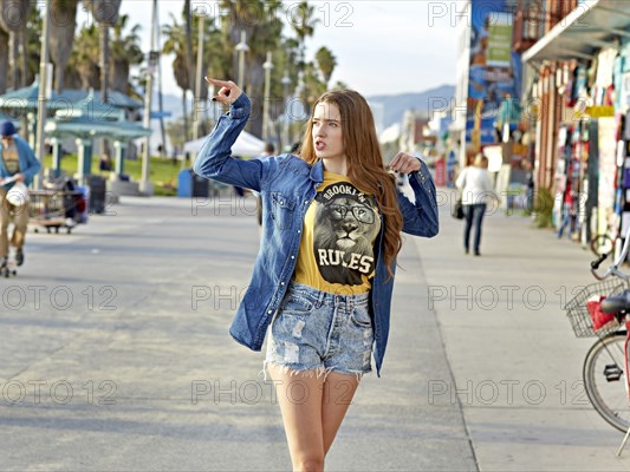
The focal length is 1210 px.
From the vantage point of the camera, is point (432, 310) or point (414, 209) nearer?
point (414, 209)

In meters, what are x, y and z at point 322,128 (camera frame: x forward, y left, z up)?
(4.43, -0.03, 0.40)

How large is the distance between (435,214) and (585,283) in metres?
11.3

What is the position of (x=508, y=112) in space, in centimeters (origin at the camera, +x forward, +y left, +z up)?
(3660, -587, 374)

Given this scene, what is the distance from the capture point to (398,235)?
4514 mm

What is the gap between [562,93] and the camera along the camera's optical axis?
27630 mm

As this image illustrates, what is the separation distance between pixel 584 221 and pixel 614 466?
16041 millimetres

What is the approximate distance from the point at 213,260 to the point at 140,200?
23.5 m

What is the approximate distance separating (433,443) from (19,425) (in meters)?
2.31

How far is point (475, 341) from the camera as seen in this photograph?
34.1 ft

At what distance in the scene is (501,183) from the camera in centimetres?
4583

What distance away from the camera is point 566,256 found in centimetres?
1998

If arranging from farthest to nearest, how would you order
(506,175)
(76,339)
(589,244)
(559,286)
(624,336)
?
(506,175), (589,244), (559,286), (76,339), (624,336)

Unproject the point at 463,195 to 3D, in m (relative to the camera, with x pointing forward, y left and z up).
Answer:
(19.59, -2.42, 0.66)

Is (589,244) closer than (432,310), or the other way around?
(432,310)

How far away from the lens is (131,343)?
9.73 meters

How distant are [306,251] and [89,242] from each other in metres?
16.3

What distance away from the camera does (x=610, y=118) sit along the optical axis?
2056cm

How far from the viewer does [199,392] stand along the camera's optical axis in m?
7.90

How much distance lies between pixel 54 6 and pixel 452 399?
49.8m

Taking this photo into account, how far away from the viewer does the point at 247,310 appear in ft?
14.7

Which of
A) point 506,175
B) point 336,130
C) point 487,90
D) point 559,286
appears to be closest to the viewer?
point 336,130

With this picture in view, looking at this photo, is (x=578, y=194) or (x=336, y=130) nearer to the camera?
(x=336, y=130)
